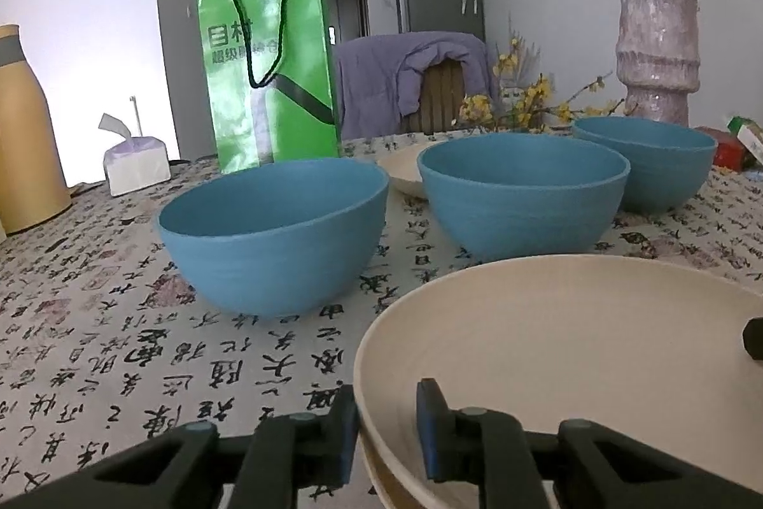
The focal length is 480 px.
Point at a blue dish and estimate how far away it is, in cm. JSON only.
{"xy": [269, 241], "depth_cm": 23.6}
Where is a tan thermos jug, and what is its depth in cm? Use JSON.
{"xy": [4, 97], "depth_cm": 49.6}
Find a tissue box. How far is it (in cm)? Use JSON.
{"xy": [135, 164], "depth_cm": 65.3}
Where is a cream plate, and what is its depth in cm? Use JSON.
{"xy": [630, 345], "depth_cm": 21.8}
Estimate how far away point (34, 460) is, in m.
0.189
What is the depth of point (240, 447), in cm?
9.3
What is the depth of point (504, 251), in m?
0.303
